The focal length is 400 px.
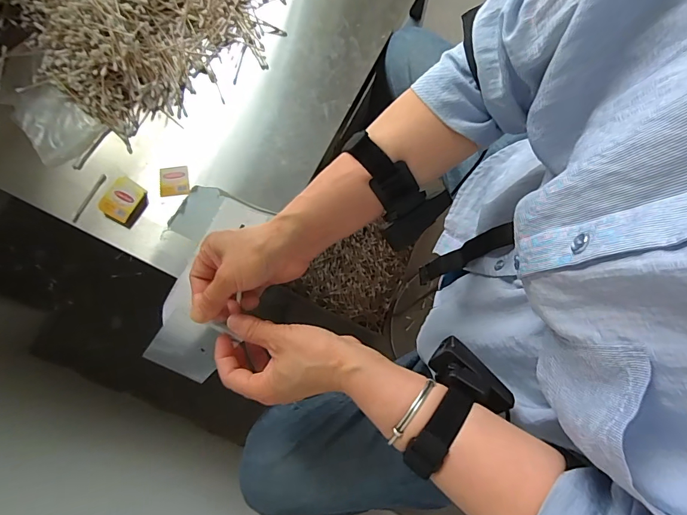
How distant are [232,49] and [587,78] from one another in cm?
50.5

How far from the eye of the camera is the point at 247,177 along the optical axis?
1.778 feet

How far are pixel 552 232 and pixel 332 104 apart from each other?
41.5cm

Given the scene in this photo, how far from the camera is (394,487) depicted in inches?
16.65

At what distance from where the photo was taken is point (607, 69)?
230 millimetres

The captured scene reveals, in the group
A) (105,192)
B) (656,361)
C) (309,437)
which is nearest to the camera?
(656,361)

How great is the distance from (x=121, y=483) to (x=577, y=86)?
98.8 cm

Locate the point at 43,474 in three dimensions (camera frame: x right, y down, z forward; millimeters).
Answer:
(-579, 418, 770)

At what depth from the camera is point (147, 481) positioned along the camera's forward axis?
81.6 cm

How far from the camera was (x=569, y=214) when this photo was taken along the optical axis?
8.98 inches

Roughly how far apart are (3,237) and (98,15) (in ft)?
2.436

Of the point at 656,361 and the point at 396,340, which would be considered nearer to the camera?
the point at 656,361

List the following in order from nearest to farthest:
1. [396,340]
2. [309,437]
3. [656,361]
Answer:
[656,361] < [309,437] < [396,340]

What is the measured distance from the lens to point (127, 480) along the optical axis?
0.809 m

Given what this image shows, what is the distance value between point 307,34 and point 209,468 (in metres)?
0.851

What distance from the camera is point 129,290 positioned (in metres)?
0.949

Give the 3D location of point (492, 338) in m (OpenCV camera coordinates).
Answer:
(0.139, 0.076, 0.373)

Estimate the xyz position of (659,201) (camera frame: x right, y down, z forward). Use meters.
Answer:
(0.141, -0.025, 0.177)

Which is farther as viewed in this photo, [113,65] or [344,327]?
[344,327]

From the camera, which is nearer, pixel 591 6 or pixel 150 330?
pixel 591 6

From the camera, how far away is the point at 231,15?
589 millimetres

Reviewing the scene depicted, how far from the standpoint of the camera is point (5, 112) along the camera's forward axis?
540mm

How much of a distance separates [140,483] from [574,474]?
0.845 m
